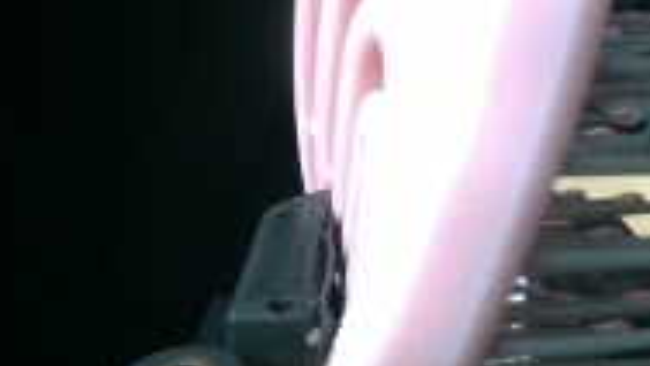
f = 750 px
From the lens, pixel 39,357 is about 116 cm away.
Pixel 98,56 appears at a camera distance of 120 cm.
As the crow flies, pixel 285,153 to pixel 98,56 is 40 cm.
